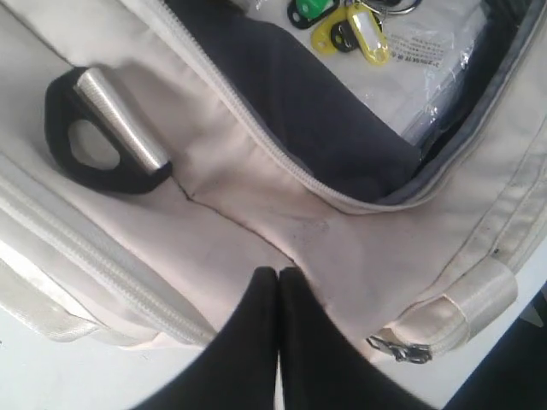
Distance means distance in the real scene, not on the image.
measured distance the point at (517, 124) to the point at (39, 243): 289mm
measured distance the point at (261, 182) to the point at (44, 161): 78mm
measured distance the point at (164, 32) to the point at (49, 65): 40mm
